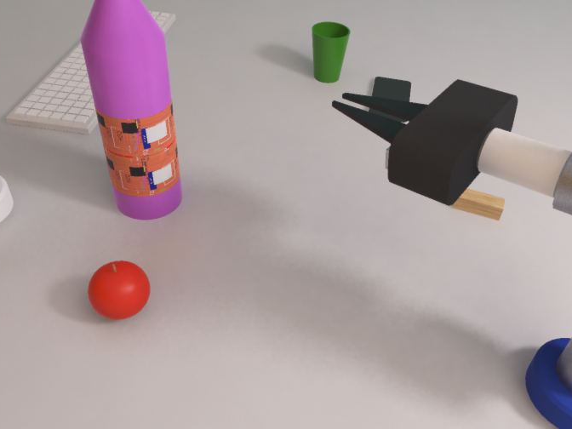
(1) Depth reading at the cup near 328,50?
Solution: 0.986 meters
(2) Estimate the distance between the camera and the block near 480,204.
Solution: 0.772 meters
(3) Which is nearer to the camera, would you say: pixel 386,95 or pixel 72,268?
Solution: pixel 72,268
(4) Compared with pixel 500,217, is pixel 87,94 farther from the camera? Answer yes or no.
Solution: yes
